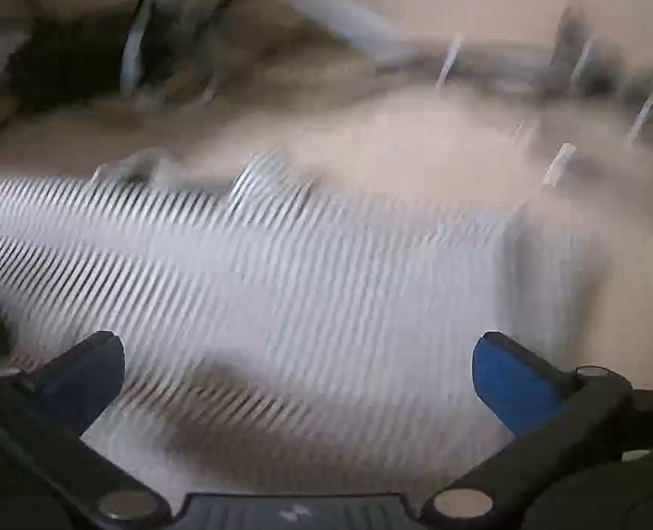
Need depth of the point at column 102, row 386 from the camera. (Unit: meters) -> 0.109
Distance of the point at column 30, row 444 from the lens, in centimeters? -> 6.7
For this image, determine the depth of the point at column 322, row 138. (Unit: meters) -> 0.295
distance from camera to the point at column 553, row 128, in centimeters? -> 28.8
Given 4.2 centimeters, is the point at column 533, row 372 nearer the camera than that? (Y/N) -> N.
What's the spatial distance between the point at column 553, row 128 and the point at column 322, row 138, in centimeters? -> 12.8
